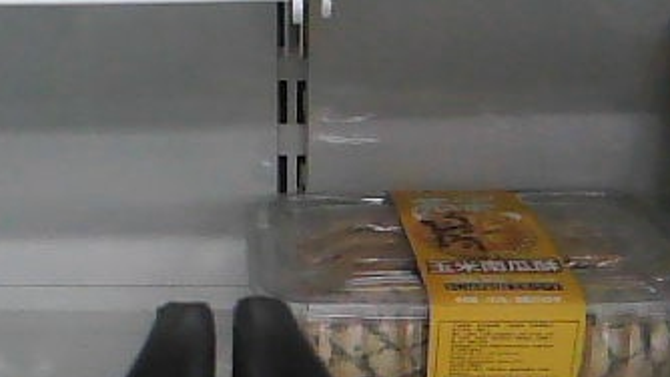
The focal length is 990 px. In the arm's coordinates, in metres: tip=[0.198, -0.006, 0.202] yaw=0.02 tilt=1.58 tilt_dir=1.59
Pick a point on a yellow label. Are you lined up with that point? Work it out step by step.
Yellow label: at (478, 309)
Where the gripper would land if it went straight down: below the picture
Gap right in the picture ≈ 0.123 m
Gap up in the picture ≈ 0.305 m
Picture right, in the arm's axes = (cos(yaw), sin(yaw)) = (cos(0.02), sin(0.02)) = (1.000, 0.020)
Picture up, in the arm's axes = (-sin(yaw), cos(yaw)) = (-0.020, 1.000)
Move = gap right · picture right + gap up · picture up = 0.123 · (1.000, 0.020) + 0.305 · (-0.020, 1.000) = (0.117, 0.307) m
New position = tip + move = (0.198, -0.006) + (0.117, 0.307) = (0.315, 0.301) m
Distance to move = √(0.117² + 0.307²) = 0.329 m
Lined up (within 0.02 m)? 0.329 ≥ 0.02, so no
